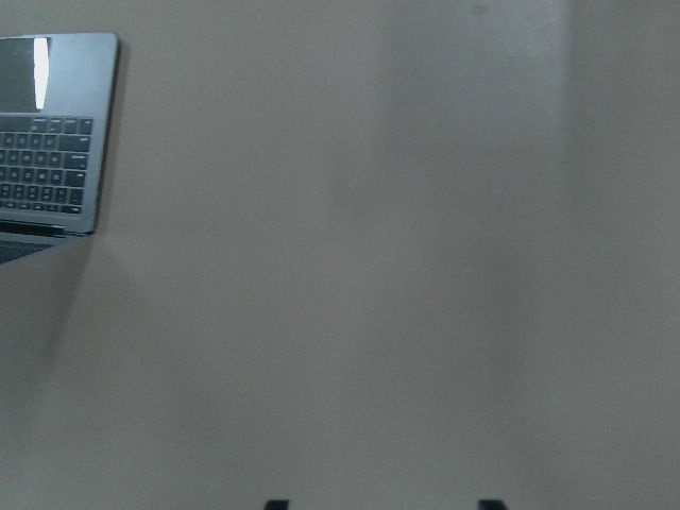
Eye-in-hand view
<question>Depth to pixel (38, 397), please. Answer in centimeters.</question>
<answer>51.0 centimeters</answer>
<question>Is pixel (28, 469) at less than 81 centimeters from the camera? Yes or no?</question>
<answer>yes</answer>
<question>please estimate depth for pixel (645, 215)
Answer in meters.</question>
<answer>0.373 meters</answer>
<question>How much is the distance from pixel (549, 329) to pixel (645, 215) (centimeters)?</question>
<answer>11.3 centimeters</answer>
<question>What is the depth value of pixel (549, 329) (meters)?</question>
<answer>0.385 meters</answer>
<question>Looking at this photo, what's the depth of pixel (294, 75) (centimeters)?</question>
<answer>46.0 centimeters</answer>
